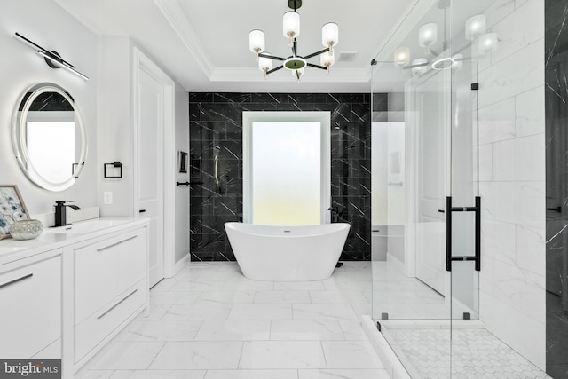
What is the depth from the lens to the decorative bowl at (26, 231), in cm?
159.2
